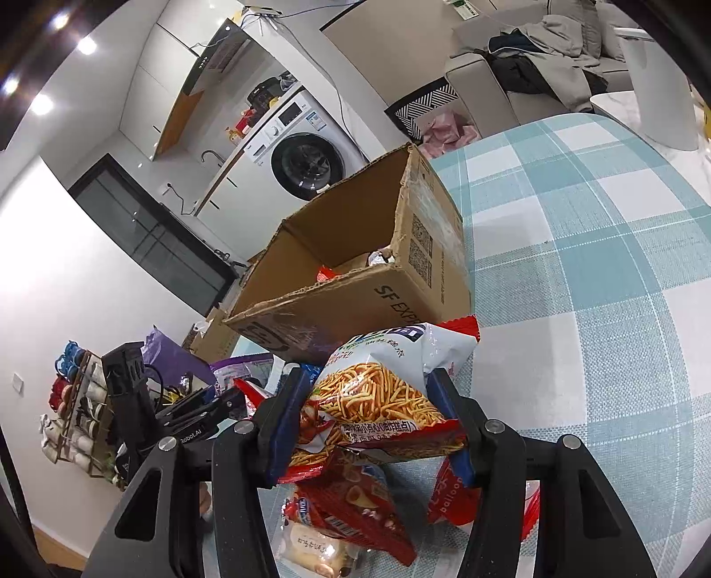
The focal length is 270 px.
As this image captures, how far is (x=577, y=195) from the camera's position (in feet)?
0.66

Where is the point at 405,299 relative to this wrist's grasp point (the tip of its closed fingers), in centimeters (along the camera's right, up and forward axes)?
(1.9, 4.1, 1.6)

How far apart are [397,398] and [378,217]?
0.25m

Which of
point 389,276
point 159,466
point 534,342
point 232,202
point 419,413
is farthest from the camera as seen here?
point 232,202

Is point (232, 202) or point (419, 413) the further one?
point (232, 202)

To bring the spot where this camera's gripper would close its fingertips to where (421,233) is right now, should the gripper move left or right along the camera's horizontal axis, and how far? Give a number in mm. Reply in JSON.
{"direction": "right", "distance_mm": 31}

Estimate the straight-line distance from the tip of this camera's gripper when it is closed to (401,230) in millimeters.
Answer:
82

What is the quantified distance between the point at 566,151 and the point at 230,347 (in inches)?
69.48

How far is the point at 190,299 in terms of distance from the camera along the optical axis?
2355 millimetres

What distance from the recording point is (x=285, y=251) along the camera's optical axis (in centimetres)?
33.2

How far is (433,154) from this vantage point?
146.8 centimetres

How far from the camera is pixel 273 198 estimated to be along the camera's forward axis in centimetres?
197.5

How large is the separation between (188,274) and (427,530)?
2954mm

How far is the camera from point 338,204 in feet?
0.98

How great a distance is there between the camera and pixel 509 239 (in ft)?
0.77

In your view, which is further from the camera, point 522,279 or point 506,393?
point 522,279

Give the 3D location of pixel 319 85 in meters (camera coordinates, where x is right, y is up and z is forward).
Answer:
(-0.282, 1.280, 1.167)

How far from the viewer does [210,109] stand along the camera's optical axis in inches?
66.27

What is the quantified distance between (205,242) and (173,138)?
1270mm

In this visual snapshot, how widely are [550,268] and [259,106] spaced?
81.88 inches

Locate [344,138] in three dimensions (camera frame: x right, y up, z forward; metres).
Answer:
(-0.141, 1.020, 1.409)

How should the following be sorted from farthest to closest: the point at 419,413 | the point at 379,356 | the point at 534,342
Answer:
the point at 534,342 > the point at 379,356 > the point at 419,413

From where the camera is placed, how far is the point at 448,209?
0.761ft

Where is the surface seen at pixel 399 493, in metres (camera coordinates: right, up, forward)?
(0.022, -0.130, 0.159)

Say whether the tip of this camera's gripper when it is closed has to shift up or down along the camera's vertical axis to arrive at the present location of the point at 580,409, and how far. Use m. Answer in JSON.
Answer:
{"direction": "down", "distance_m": 0.025}

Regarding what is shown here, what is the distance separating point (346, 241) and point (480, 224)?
168 mm

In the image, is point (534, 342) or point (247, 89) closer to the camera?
point (534, 342)
